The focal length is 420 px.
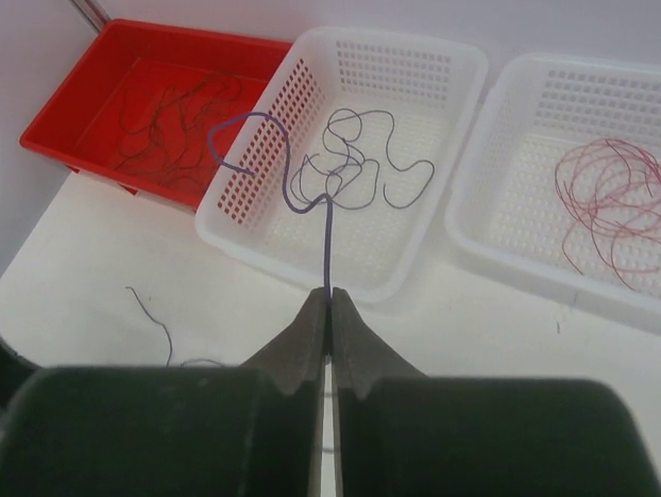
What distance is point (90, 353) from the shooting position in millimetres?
580

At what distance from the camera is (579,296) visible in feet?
1.528

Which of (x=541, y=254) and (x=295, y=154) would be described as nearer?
(x=541, y=254)

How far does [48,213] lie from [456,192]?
0.683 meters

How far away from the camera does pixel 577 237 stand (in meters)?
0.488

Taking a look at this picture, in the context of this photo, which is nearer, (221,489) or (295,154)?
(221,489)

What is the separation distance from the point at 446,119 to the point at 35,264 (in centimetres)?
68.7

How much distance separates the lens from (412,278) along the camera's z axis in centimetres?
52.0

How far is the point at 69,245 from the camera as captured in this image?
2.213ft

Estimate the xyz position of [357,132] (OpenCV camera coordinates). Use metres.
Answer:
(0.041, -0.173, 0.621)

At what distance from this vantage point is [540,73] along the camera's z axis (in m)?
0.492

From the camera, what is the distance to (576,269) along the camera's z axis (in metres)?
0.474

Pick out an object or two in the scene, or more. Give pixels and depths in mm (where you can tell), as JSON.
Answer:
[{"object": "red tray", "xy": [64, 112], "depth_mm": 730}, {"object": "dark purple strand", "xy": [327, 234]}]

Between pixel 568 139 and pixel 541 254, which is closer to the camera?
pixel 541 254

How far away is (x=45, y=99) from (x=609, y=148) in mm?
898

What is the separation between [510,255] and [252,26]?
0.527 m

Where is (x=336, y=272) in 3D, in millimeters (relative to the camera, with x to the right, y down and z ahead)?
(8, 32, 540)

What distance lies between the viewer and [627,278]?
0.458m
